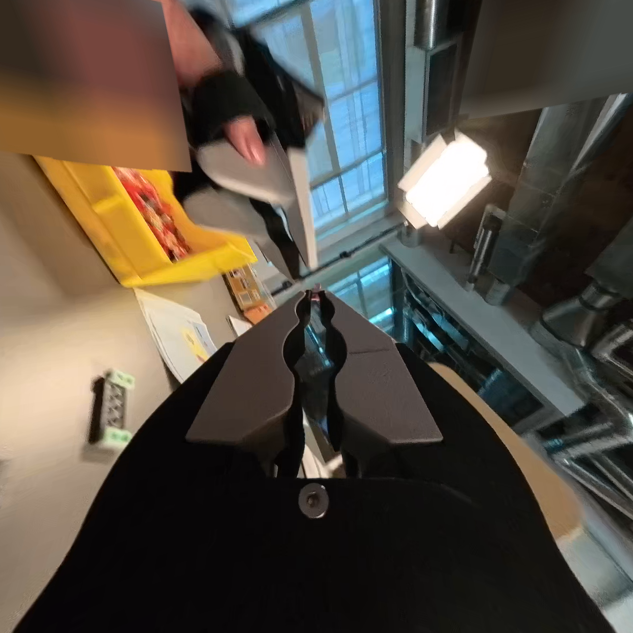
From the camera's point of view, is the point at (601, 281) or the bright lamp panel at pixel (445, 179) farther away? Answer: The point at (601, 281) lies farther out.
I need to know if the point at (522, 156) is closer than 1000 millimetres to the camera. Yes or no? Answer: No.
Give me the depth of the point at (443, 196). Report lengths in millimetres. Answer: The depth is 1110 millimetres.
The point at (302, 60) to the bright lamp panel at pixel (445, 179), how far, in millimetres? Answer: Somewhere around 2411 millimetres.
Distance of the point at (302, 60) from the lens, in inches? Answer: The point at (302, 60) sits about 98.7 inches away.
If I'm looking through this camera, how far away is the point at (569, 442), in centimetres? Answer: Around 258.8 centimetres.
